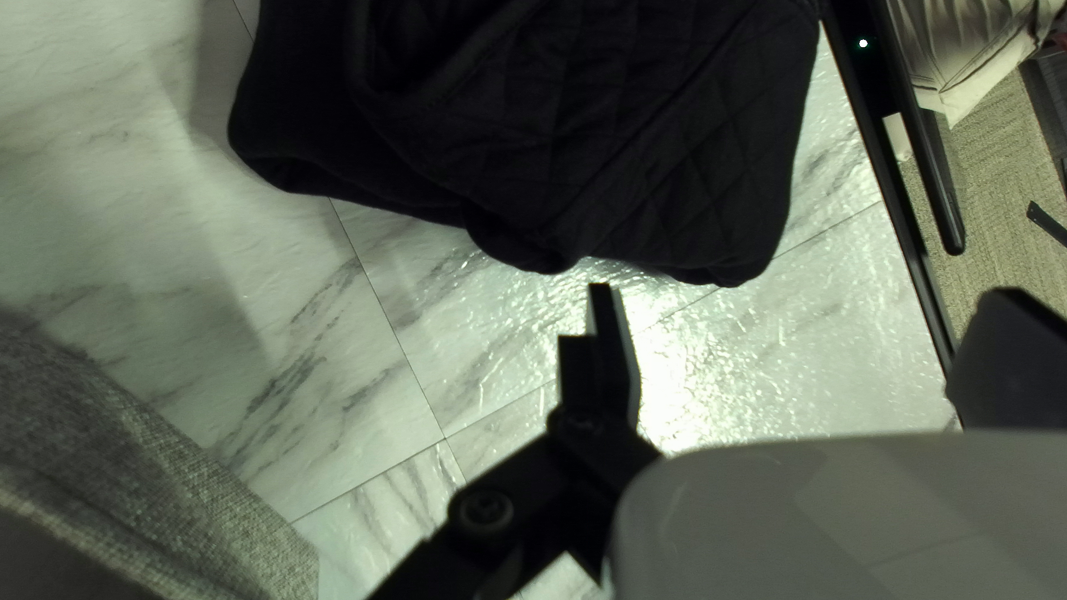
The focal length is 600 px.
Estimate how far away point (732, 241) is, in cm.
25.0
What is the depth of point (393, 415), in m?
0.275
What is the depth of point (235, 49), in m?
0.254
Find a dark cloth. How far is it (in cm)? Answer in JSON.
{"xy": [568, 125], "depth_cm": 20.5}
